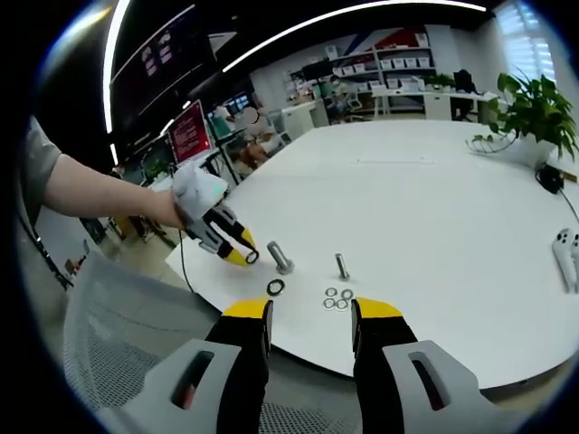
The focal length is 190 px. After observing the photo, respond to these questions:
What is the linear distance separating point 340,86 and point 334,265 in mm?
5158

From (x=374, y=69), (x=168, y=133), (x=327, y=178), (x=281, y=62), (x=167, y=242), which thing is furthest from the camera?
(x=281, y=62)

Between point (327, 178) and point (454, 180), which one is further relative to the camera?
point (327, 178)

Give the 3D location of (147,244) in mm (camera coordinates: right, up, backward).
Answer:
(-2990, -541, -2737)

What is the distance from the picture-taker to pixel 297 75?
14.031 feet

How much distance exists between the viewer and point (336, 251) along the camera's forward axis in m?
0.350

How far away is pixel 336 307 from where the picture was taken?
0.856ft

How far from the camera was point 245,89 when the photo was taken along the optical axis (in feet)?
14.842

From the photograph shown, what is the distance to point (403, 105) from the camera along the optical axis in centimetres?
369.6

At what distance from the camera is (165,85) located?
2.753m

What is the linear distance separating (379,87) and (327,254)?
9.543 ft

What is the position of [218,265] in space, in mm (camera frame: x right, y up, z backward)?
(-205, -119, -423)

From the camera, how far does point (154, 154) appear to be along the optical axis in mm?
3288

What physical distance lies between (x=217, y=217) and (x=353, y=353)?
1.008 ft

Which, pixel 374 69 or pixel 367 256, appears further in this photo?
pixel 374 69

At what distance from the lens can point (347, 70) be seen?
4057 millimetres

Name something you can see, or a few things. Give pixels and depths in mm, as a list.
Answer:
- loose washer (275,287): 328 mm
- thick stud (279,257): 343 mm

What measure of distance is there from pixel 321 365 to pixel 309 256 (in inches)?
8.14
